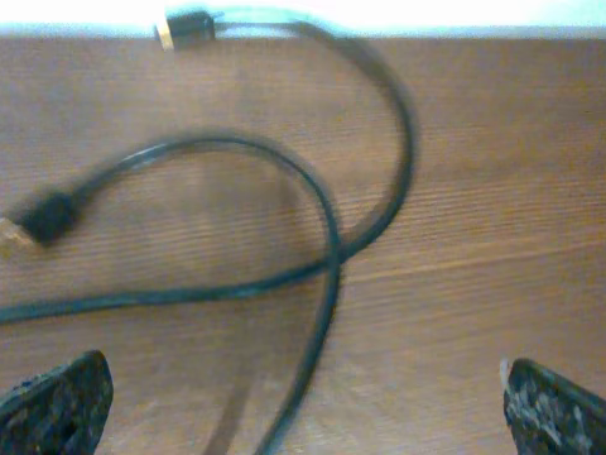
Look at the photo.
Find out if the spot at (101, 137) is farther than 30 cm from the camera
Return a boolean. False
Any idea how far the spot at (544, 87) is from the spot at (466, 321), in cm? About 15.3 cm.
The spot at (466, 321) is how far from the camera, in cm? About 16.8 cm.
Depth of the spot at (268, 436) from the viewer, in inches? About 5.6 in.
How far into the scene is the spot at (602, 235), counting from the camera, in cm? About 19.5 cm.
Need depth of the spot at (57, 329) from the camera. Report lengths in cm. About 14.5 cm.
